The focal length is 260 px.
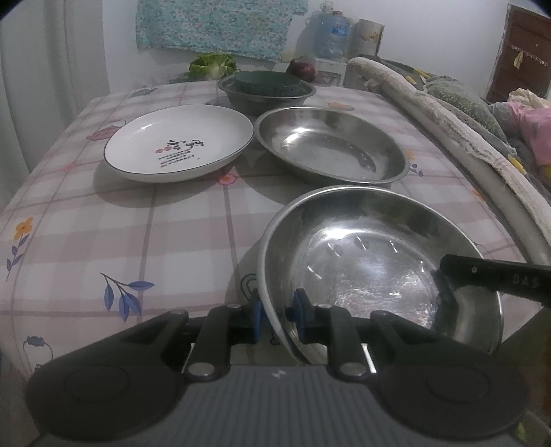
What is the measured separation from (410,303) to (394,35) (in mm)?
2470

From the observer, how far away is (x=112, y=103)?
433mm

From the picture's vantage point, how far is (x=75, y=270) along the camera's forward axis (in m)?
0.169

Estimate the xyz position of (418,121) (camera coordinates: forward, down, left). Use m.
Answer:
(0.541, -0.293, -0.362)

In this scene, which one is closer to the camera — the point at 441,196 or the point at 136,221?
the point at 136,221

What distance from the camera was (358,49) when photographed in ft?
5.417

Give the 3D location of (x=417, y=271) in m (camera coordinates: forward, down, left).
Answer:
(0.201, 0.031, -0.123)

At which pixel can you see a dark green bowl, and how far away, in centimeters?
(267, 89), 35.0 centimeters

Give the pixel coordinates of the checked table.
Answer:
(103, 224)

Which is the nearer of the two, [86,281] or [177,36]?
[86,281]

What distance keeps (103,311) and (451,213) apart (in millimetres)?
390

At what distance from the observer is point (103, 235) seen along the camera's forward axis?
199 millimetres

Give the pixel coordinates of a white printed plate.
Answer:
(179, 144)

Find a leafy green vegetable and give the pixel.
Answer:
[212,65]

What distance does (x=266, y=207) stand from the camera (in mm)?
246

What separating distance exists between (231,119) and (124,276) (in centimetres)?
24.4

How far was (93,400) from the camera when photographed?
0.038m

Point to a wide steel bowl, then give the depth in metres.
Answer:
(372,268), 0.199 metres

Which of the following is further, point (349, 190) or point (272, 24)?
point (272, 24)

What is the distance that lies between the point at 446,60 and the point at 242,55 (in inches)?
80.10

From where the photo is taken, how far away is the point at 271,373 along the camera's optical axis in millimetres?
59

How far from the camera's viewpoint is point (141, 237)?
0.669ft
